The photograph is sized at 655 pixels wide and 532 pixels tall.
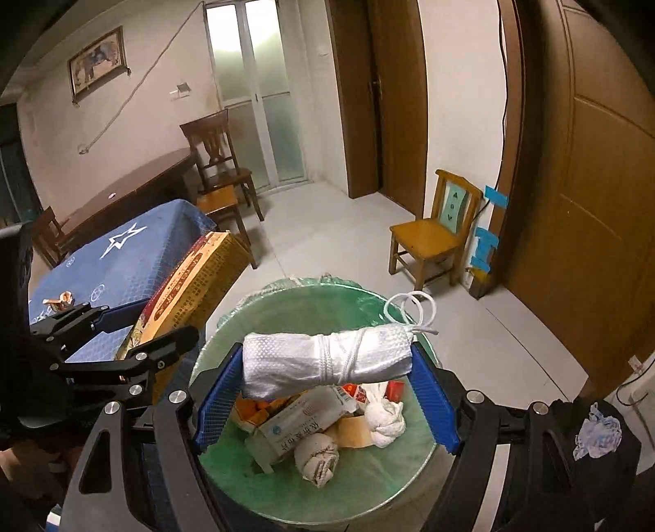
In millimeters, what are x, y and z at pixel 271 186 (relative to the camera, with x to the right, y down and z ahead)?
(-554, -930, 2364)

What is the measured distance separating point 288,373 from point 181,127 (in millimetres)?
2268

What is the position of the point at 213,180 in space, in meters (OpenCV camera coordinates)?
(-0.955, -0.827, 1.844)

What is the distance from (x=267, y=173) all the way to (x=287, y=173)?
21.2 cm

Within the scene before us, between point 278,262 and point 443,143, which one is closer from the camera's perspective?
point 443,143

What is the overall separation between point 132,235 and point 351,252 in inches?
48.68

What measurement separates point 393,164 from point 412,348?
1.948 metres

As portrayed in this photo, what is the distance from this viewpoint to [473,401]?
0.068m

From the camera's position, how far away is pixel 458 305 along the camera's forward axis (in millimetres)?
1114

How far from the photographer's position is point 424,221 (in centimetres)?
115.2

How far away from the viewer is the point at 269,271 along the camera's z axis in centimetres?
148.6

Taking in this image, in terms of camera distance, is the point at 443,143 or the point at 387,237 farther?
the point at 387,237

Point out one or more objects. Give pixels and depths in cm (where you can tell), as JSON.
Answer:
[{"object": "small yellow chair", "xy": [438, 228], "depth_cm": 109.0}, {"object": "white cloth roll", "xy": [323, 361], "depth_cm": 10.6}, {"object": "box", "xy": [196, 282], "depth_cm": 15.9}, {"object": "green-lined trash bin", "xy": [414, 454]}]

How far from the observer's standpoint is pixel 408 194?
5.682ft

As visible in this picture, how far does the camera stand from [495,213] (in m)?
0.805

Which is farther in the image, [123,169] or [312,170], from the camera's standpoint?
[312,170]

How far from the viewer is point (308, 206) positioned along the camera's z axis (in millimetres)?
2039

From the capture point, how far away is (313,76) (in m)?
1.677
